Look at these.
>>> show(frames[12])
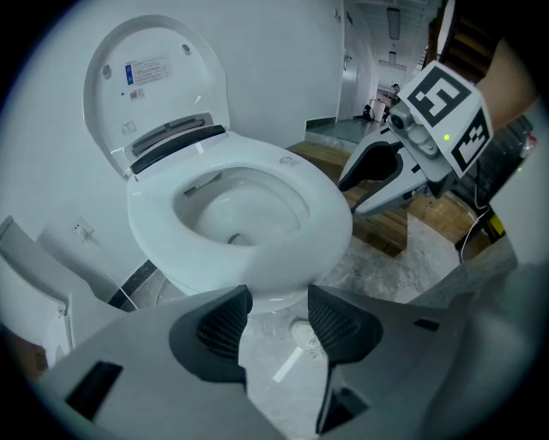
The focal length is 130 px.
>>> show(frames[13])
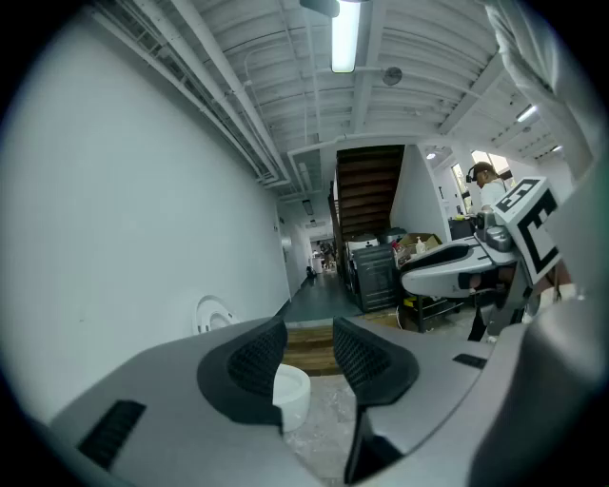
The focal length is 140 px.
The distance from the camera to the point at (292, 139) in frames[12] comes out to 1.000 m.
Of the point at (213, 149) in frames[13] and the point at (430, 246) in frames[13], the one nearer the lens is the point at (213, 149) in frames[13].
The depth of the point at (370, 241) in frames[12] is 0.596 m.
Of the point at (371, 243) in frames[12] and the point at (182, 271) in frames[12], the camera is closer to the point at (182, 271) in frames[12].
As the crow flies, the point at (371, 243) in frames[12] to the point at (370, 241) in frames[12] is 0.015 m.
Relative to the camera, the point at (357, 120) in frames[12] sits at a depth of 1.921 m.
